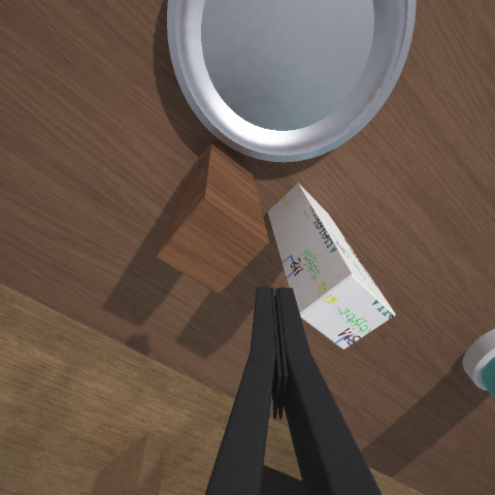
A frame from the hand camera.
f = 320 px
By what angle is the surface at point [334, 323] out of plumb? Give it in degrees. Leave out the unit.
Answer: 90
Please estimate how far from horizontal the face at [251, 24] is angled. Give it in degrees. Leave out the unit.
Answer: 0
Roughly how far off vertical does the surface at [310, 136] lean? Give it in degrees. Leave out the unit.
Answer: 56
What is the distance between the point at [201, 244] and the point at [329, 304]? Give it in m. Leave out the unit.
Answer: 0.06
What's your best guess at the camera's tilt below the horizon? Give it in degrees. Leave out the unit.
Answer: 59
